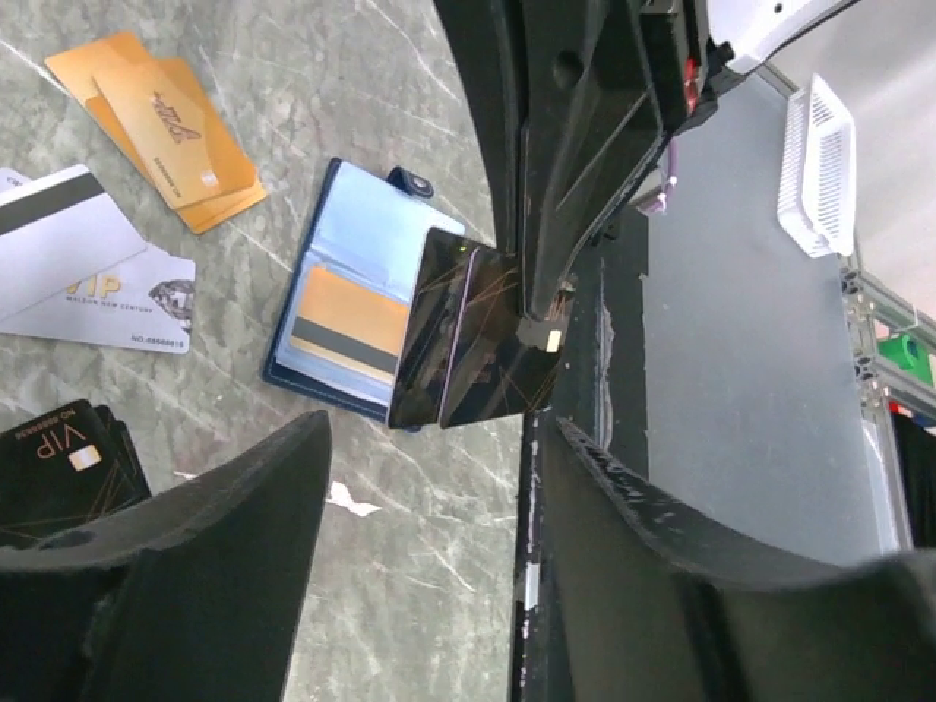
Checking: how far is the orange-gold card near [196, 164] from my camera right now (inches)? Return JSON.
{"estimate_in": 14.2}
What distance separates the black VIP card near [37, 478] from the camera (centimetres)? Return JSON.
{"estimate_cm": 27.9}
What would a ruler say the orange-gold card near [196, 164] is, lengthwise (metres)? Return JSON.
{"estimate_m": 0.087}
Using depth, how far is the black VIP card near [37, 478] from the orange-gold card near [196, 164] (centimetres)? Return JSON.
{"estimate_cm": 18.8}
